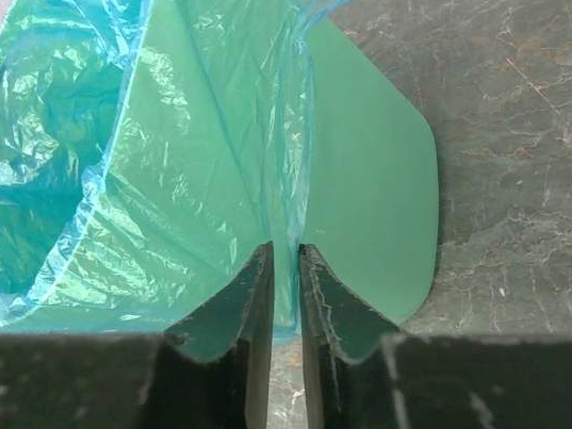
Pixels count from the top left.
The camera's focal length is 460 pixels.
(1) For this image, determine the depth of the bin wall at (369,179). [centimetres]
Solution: The bin wall at (369,179) sits about 26.9 cm away.
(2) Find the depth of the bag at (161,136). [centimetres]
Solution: About 14.7 cm.
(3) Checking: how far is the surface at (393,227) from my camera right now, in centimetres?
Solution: I'd say 29.1 cm.
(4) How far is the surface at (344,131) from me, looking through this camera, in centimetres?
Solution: I'd estimate 24.9 cm.
